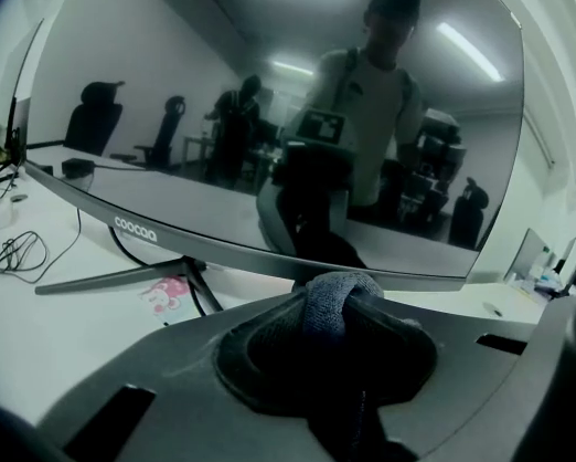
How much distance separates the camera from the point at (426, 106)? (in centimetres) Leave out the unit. 6.6
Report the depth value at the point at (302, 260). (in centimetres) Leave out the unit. 11.1
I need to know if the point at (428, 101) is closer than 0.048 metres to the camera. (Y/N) N
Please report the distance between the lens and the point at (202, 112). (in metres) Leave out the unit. 0.079
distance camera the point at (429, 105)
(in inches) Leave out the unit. 2.6
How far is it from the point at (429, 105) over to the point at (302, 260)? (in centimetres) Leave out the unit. 13.7
